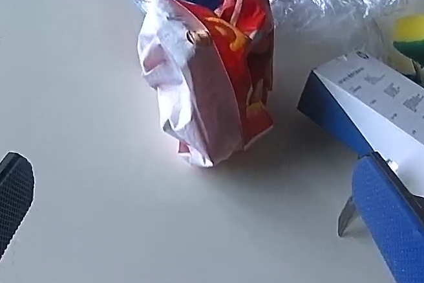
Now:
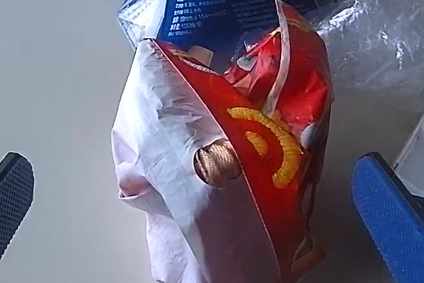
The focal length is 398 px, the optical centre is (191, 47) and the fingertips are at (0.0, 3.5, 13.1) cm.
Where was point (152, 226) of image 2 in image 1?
[154, 93]
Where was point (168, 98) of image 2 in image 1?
[172, 14]
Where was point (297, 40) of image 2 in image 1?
out of view
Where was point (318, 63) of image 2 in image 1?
[260, 4]
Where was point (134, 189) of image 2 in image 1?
[151, 65]
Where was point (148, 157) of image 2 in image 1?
[161, 35]
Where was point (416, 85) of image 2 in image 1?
[344, 34]
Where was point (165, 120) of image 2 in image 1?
[170, 20]
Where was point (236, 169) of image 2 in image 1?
[209, 40]
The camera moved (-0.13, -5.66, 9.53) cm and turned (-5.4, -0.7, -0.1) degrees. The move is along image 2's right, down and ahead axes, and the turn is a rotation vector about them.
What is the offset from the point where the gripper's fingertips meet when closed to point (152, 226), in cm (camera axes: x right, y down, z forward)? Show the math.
In image 1: (154, 93)
Lens distortion: too large to triangulate
Estimated depth ≈ 11.8 cm
Right of the camera ≈ -1.3 cm
Down from the camera ≈ 5.7 cm
Offset = (right, down, depth) - fingertips = (-1.3, 5.7, 11.8) - (0.0, 3.5, 13.1) = (-1.3, 2.2, -1.3) cm
Between the fingers? no
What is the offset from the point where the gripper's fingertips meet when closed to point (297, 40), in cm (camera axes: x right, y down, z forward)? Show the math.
In image 1: out of view, so can't triangulate
Estimated depth ≈ 15.0 cm
Right of the camera = (x - centre x) * depth / focal length = (297 - 191) * 15.0 / 398 = 4.0 cm
Down from the camera = (y - centre y) * depth / focal length = (40 - 47) * 15.0 / 398 = -0.3 cm
Offset = (right, down, depth) - fingertips = (4.0, -0.3, 15.0) - (0.0, 3.5, 13.1) = (4.0, -3.8, 1.9) cm
Between the fingers? no
